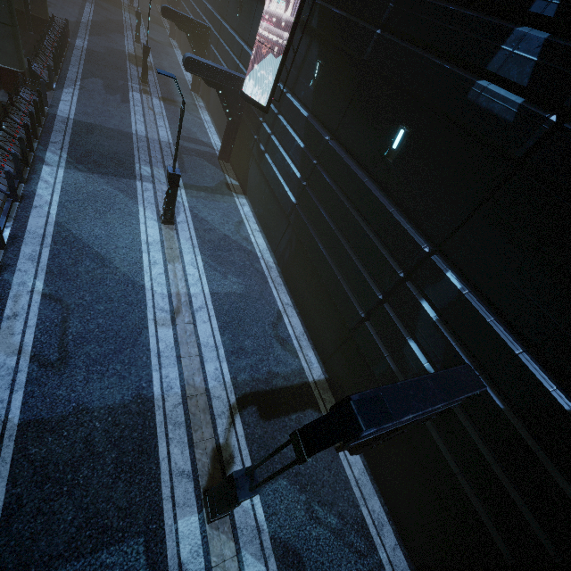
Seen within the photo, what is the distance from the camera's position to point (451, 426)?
659cm

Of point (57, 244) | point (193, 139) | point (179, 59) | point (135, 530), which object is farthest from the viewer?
point (179, 59)

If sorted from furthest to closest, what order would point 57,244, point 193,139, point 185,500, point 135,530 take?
point 193,139 → point 57,244 → point 185,500 → point 135,530

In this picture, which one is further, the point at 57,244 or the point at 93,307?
the point at 57,244

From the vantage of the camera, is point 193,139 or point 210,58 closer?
point 193,139

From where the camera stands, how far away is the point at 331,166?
10.2 metres

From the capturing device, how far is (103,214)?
11.6 metres

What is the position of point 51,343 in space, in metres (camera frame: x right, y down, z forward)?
(-6.36, 1.56, 7.75)

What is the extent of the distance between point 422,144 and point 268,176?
834cm

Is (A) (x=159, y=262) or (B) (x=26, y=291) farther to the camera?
(A) (x=159, y=262)

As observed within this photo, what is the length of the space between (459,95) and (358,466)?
1034cm

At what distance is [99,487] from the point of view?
20.5 feet

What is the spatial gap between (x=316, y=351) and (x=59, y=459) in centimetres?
806

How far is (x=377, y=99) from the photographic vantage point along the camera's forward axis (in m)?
8.69

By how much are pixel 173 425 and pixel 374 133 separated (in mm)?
10246

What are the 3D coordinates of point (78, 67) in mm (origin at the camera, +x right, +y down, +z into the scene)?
(-14350, -15090, 19750)

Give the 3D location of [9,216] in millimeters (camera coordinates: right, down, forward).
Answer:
(-9475, -2373, 9797)

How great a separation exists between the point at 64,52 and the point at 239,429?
28.0 meters

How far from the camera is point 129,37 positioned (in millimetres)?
29078

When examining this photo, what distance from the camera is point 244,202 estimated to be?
16562 millimetres

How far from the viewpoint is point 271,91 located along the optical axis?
13.1 metres

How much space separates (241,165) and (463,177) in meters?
14.2

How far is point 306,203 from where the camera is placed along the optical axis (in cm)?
1152
